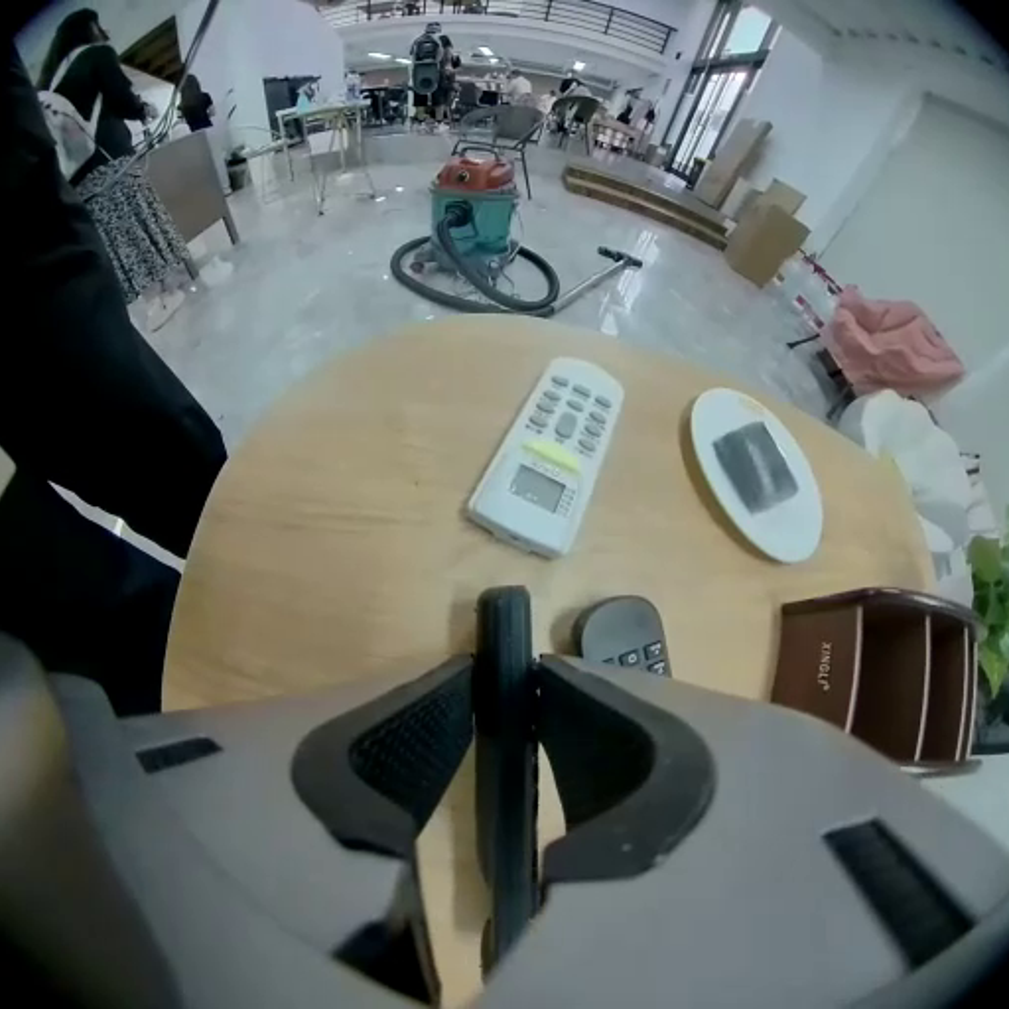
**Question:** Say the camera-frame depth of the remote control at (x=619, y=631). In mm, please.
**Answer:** approx. 121 mm

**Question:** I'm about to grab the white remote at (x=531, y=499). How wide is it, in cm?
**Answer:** approx. 5.1 cm

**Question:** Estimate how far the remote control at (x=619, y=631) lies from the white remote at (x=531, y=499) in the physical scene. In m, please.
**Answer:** approx. 0.073 m

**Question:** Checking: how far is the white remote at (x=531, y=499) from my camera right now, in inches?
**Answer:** approx. 5.5 in

